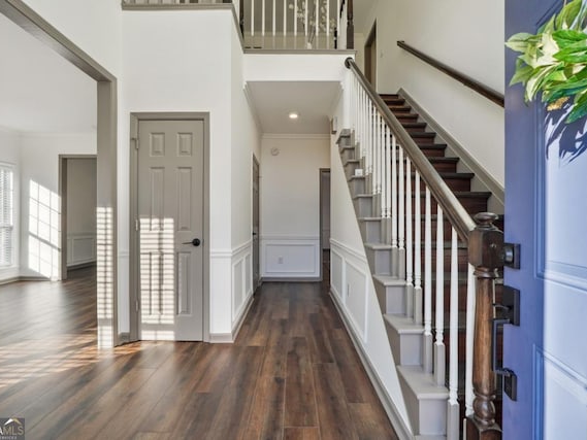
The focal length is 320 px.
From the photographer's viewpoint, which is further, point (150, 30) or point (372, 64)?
point (372, 64)

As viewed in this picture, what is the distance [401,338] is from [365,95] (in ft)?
6.93

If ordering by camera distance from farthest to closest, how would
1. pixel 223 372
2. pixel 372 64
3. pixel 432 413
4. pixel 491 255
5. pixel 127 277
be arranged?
1. pixel 372 64
2. pixel 127 277
3. pixel 223 372
4. pixel 432 413
5. pixel 491 255

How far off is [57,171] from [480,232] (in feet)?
23.0

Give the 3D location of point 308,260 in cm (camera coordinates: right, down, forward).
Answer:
(28, 73, 590)

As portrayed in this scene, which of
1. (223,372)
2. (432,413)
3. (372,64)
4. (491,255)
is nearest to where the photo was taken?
(491,255)

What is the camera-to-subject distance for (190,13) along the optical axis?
120 inches

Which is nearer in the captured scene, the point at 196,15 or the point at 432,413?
the point at 432,413

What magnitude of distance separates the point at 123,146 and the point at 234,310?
192cm

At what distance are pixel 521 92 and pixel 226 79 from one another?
275 centimetres

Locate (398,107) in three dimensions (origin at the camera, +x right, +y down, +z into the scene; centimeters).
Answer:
(135, -145, 419)

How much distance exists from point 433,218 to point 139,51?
9.98 ft

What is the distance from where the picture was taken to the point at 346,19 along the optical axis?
3.97m

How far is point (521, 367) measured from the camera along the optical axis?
82 centimetres

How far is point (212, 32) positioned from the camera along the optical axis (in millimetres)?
3053

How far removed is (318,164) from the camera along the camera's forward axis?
19.6ft

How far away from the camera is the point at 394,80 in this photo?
16.4 feet

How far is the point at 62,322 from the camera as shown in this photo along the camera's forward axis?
3.61m

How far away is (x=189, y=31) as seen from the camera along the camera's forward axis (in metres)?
3.06

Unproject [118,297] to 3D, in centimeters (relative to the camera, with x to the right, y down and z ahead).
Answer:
(-163, 72, 298)

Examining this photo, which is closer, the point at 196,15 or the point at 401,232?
the point at 401,232

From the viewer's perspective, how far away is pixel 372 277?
2104 millimetres

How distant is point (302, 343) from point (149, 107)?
8.75ft
